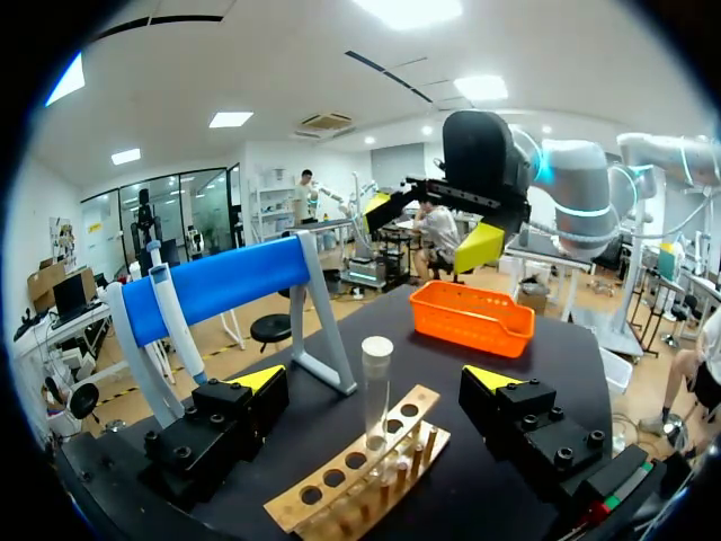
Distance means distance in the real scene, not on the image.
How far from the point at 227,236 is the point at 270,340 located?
497.7 centimetres

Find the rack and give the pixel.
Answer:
(337, 486)

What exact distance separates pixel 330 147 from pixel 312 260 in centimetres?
579.5

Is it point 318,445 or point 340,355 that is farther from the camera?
point 340,355

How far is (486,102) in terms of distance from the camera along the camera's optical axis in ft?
8.092

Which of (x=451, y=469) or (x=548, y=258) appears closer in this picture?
(x=451, y=469)

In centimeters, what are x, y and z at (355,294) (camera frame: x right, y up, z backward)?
(-18.4, -15.0, -271.1)

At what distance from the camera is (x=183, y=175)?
375.3 cm

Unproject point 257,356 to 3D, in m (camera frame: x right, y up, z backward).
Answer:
(-0.901, -0.594, -1.672)

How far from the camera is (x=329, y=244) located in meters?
5.243

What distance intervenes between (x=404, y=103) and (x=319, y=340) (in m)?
3.723

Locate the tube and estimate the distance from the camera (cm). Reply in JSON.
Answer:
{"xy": [375, 395], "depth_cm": 17.3}

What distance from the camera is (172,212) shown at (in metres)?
3.790

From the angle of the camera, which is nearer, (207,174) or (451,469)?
(451,469)

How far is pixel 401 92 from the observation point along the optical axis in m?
2.498

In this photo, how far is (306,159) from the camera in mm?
4796

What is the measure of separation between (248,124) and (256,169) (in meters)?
1.141

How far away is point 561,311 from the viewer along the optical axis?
2028 millimetres

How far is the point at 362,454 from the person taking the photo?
0.198 metres
